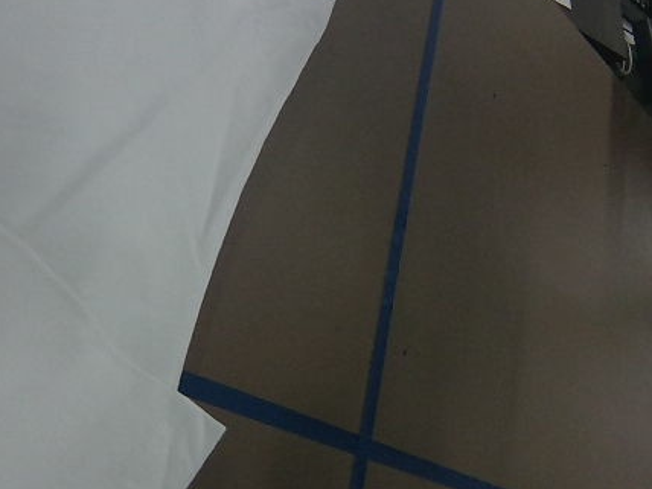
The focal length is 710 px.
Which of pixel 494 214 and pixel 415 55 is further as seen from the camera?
pixel 494 214

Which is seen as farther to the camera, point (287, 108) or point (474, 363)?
point (474, 363)

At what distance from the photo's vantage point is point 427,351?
41.2 centimetres

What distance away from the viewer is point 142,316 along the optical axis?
27.3 centimetres

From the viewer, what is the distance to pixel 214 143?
0.314m

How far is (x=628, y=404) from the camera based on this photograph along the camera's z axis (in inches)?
23.64

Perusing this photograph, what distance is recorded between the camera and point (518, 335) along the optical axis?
48.9cm

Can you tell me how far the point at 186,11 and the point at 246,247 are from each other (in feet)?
0.358

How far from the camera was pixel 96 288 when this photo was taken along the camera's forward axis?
0.260 metres

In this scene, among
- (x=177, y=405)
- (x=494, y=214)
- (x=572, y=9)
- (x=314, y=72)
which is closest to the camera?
(x=177, y=405)

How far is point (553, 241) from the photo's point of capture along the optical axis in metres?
0.547

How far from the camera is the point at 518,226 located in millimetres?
512

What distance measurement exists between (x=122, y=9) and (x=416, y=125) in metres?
0.204

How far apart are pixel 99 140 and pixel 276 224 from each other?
98 millimetres

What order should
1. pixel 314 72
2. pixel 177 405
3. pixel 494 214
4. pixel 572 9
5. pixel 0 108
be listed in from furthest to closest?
pixel 572 9 > pixel 494 214 > pixel 314 72 > pixel 177 405 > pixel 0 108

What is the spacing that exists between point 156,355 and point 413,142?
0.225 meters

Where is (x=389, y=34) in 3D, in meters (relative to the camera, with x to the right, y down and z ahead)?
(0.037, -0.126, 0.431)

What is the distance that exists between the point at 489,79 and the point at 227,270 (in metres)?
0.285

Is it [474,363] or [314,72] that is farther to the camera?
[474,363]

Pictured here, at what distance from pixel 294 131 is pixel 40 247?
0.501 ft

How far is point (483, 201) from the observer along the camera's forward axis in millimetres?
482

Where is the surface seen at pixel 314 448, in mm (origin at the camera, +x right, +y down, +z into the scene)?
(-6, 97, 335)

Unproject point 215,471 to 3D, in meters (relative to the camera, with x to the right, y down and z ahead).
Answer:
(-0.046, 0.095, 0.291)
